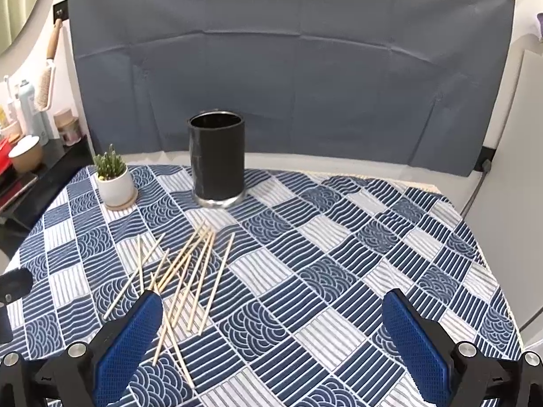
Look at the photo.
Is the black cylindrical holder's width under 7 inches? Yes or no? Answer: Yes
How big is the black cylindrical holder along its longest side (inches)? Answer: 7.7
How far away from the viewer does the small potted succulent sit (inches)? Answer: 18.7
